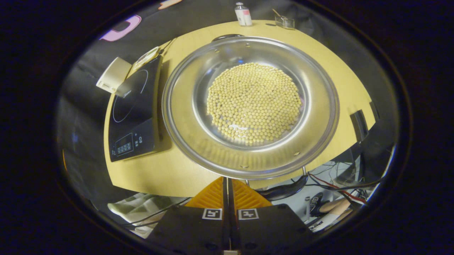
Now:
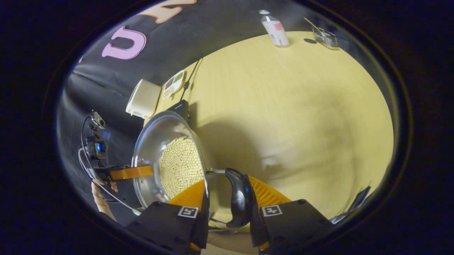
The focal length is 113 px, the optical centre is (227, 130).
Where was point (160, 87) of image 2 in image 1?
[131, 64]
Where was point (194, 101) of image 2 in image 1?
[167, 59]
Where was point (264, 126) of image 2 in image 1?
hidden
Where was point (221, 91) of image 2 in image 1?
[193, 50]
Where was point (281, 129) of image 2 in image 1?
hidden
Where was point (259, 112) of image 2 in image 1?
hidden
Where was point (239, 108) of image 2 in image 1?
hidden
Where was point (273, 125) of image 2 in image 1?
hidden
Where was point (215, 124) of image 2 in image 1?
hidden
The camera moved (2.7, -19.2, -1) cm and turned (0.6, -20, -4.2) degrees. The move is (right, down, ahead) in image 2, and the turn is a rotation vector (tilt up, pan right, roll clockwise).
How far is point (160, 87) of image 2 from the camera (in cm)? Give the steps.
In image 1: (131, 64)
Lens distortion: too large to triangulate
Depth by eye ≈ 58.8 cm
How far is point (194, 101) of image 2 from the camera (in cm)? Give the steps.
In image 1: (167, 59)
Lens distortion: too large to triangulate
Depth by eye ≈ 38.4 cm
